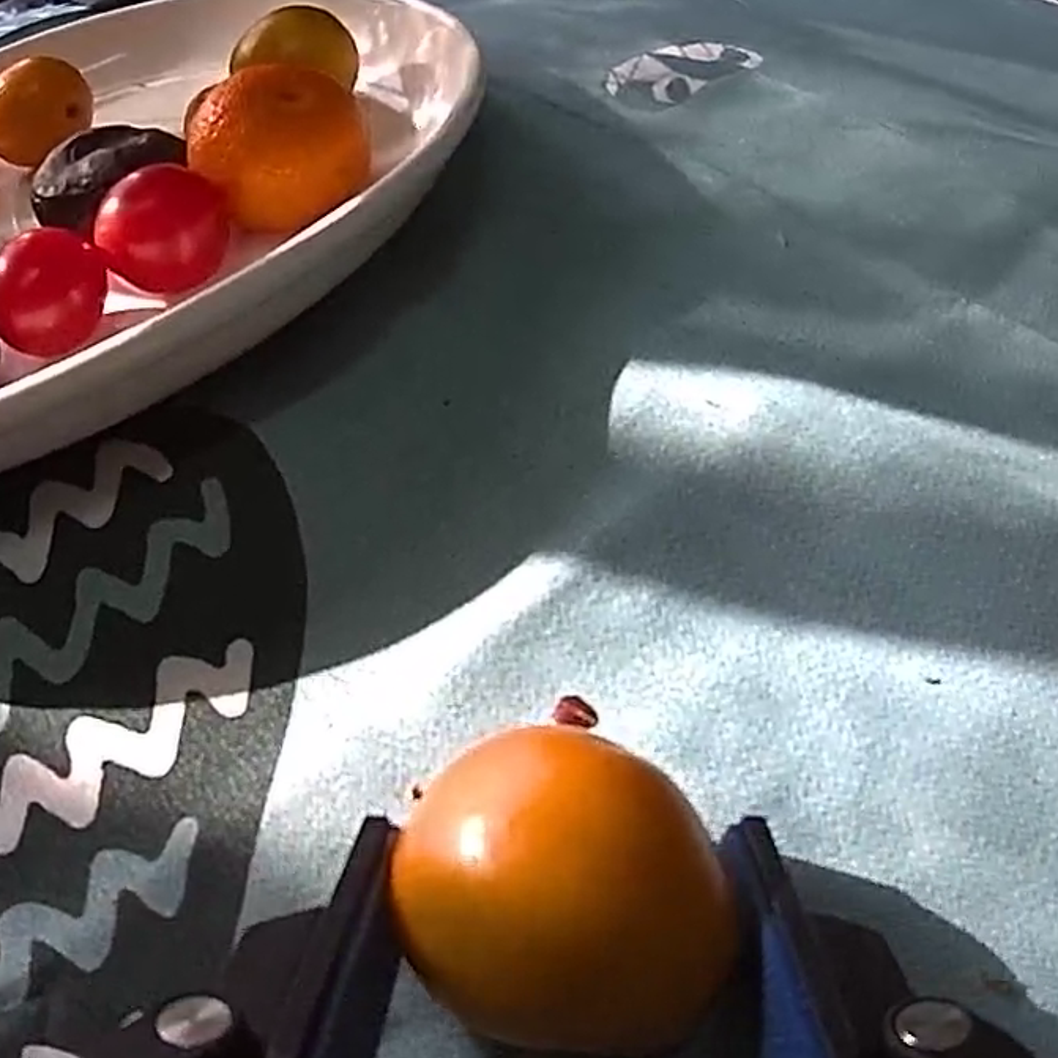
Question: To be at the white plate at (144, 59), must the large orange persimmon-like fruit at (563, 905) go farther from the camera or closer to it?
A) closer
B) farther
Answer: B

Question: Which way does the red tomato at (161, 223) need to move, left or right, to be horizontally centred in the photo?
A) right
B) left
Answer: A

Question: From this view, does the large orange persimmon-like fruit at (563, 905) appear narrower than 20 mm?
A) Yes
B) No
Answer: B

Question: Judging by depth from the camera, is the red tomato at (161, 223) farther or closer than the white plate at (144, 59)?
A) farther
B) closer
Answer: B

